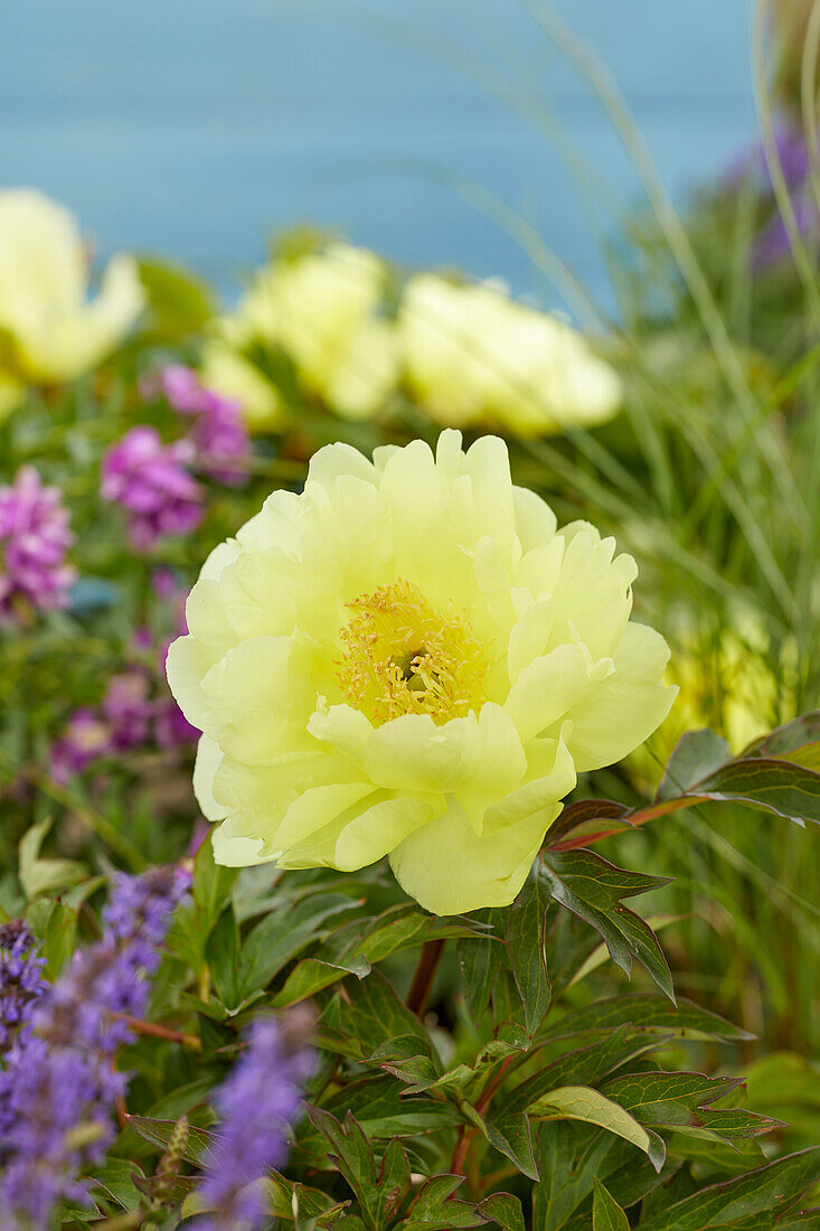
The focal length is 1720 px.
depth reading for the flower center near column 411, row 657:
0.550 m
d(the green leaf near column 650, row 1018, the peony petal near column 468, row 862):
0.103 m
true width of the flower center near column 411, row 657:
0.049 m
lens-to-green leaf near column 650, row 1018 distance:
0.554 m
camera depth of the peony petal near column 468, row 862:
0.495 m
